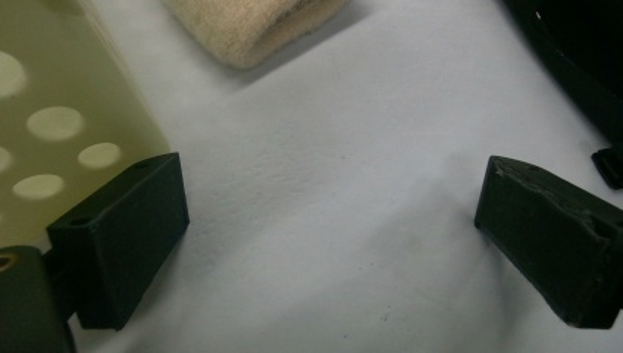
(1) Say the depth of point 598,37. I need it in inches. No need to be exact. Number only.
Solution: 5
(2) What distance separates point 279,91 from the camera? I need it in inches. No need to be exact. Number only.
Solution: 5
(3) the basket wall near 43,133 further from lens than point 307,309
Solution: nope
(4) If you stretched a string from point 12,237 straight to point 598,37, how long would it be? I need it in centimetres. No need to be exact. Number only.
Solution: 21
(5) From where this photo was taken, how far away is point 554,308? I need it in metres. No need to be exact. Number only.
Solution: 0.06
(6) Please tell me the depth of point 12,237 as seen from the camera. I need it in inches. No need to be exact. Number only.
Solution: 3
